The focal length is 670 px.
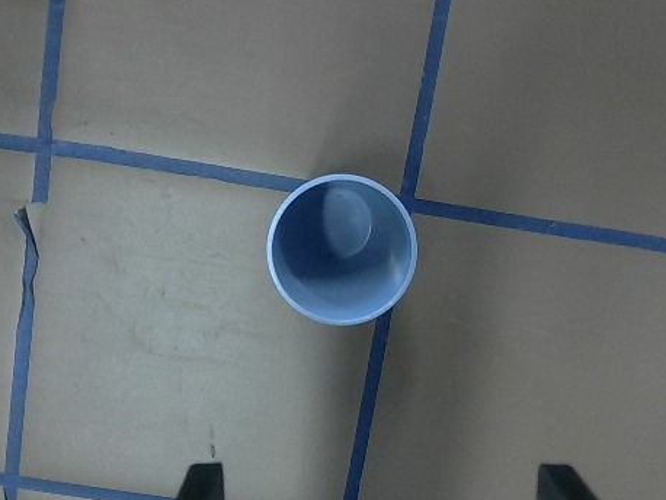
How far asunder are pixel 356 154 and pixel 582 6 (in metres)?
0.172

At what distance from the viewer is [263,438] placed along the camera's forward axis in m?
0.480

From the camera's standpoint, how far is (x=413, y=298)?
46.5 cm

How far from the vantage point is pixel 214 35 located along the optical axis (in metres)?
0.430

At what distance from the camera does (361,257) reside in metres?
0.451

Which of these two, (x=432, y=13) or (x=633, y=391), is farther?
(x=633, y=391)

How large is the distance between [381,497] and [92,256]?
267 millimetres

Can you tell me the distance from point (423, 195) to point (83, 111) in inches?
9.07

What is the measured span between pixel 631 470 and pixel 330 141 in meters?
0.322

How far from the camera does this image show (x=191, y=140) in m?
0.442

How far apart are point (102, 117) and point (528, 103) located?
27.9 cm

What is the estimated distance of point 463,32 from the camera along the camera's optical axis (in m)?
0.433

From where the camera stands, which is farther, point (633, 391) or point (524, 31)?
point (633, 391)

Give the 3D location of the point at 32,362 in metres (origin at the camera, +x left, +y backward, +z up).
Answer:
(0.209, -0.466, -0.078)

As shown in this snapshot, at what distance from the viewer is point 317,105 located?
0.440 m

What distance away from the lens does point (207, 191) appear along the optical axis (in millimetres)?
448

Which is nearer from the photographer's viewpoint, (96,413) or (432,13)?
(432,13)

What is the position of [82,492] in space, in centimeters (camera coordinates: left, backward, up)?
(18.1, -48.4, -17.5)

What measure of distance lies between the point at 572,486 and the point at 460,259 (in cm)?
32.8

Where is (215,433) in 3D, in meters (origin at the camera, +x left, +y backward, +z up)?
(0.083, -0.478, -0.131)

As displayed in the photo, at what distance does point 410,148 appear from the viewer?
44.6cm
